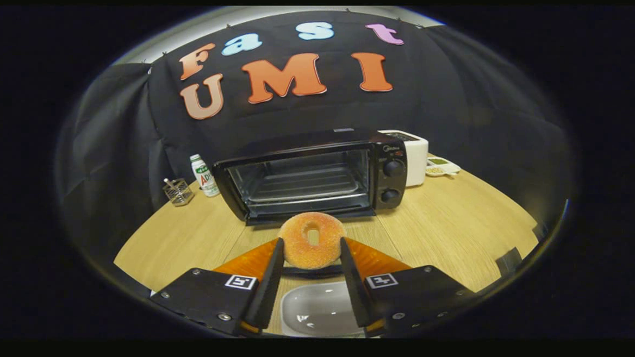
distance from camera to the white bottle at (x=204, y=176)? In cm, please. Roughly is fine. 55 cm.
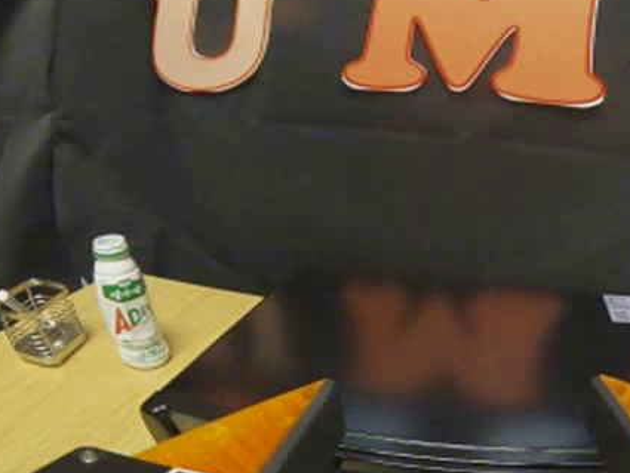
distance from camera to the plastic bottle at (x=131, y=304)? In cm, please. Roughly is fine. 51 cm.
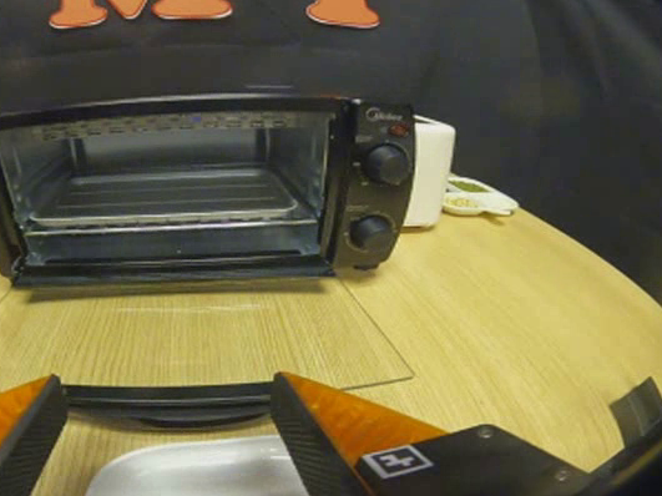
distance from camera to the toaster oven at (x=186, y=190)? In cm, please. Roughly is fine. 40 cm.
